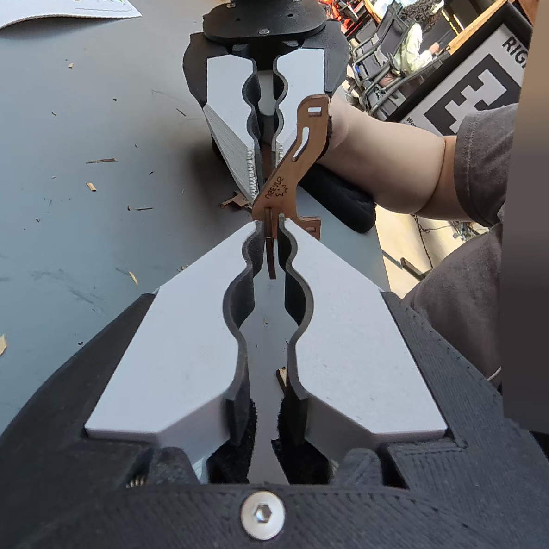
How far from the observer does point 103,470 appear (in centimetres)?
6.1

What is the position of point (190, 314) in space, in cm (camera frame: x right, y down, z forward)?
(-2.0, 0.9, 9.0)

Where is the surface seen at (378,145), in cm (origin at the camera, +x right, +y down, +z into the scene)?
(10.0, -12.6, 35.3)

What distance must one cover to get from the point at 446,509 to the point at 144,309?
0.235 feet

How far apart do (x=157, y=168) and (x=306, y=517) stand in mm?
197

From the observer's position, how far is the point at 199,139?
0.26 metres

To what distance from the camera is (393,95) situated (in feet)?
9.24

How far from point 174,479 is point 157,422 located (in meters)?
0.01

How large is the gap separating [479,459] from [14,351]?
0.13m

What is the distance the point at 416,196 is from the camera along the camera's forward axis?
39.8 centimetres

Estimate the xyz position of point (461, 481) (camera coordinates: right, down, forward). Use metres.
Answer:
(0.029, 0.031, 0.059)

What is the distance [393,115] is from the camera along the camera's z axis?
0.80m

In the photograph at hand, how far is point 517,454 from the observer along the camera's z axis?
2.46 inches

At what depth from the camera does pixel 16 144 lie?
0.506 feet

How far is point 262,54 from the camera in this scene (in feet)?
0.68

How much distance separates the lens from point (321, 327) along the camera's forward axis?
8.6cm
